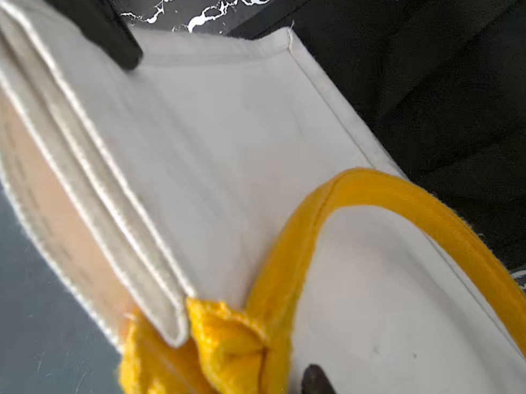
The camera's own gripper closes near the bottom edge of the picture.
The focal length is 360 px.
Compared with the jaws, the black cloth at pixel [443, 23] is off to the right.
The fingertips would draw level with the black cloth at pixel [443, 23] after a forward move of 21.6cm.
